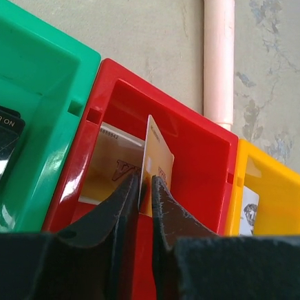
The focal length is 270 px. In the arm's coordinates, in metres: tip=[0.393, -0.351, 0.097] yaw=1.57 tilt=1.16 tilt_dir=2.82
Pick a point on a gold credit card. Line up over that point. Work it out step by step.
Gold credit card: at (158, 159)
Where the gripper would land: (144, 181)
Offset right in the picture ~ 0.022 m
Offset up in the picture ~ 0.015 m
Picture right, in the arm's axes = (cos(yaw), sin(yaw)) = (cos(1.57), sin(1.57)) = (0.001, 1.000)
Picture up, in the arm's axes = (-sin(yaw), cos(yaw)) = (-1.000, 0.001)
Move = offset right * picture right + offset up * picture up = 0.022 * (0.001, 1.000) + 0.015 * (-1.000, 0.001) = (-0.015, 0.022) m
Goal = tip + move = (0.393, -0.351) + (-0.015, 0.022) = (0.378, -0.329) m
Length of the move = sqrt((-0.015)**2 + 0.022**2) = 0.027 m
Lined up before the move (within 0.02 m)? 0.027 >= 0.02, so no
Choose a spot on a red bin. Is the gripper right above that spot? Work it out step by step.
Red bin: at (203, 155)
Where the gripper would land: (144, 181)
Offset right in the picture ~ 0.071 m
Offset up in the picture ~ 0.023 m
Picture right, in the arm's axes = (cos(yaw), sin(yaw)) = (cos(1.57), sin(1.57)) = (0.001, 1.000)
Picture up, in the arm's axes = (-sin(yaw), cos(yaw)) = (-1.000, 0.001)
Move = offset right * picture right + offset up * picture up = 0.071 * (0.001, 1.000) + 0.023 * (-1.000, 0.001) = (-0.023, 0.071) m
Goal = tip + move = (0.393, -0.351) + (-0.023, 0.071) = (0.370, -0.280) m
Length of the move = sqrt((-0.023)**2 + 0.071**2) = 0.075 m
Lined up (within 0.02 m)? 0.075 >= 0.02, so no
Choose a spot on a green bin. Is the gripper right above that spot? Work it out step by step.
Green bin: at (10, 59)
Where the gripper would land: (144, 181)
Offset right in the picture ~ -0.068 m
Offset up in the picture ~ 0.068 m
Picture right, in the arm's axes = (cos(yaw), sin(yaw)) = (cos(1.57), sin(1.57)) = (0.001, 1.000)
Picture up, in the arm's axes = (-sin(yaw), cos(yaw)) = (-1.000, 0.001)
Move = offset right * picture right + offset up * picture up = -0.068 * (0.001, 1.000) + 0.068 * (-1.000, 0.001) = (-0.068, -0.068) m
Goal = tip + move = (0.393, -0.351) + (-0.068, -0.068) = (0.325, -0.419) m
Length of the move = sqrt((-0.068)**2 + (-0.068)**2) = 0.096 m
Lined up (within 0.02 m)? 0.096 >= 0.02, so no
